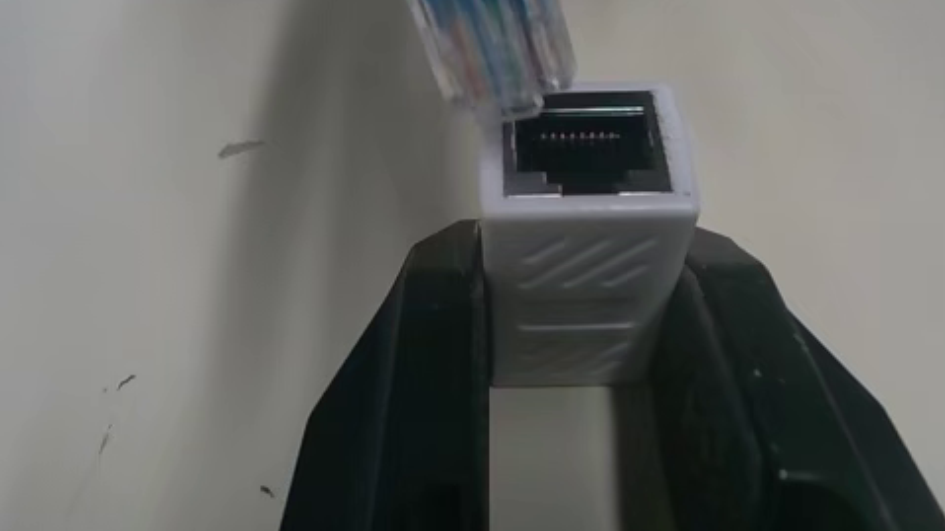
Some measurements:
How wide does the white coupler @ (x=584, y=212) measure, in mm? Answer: 20 mm
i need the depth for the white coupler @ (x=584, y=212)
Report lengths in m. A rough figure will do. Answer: 0.07 m
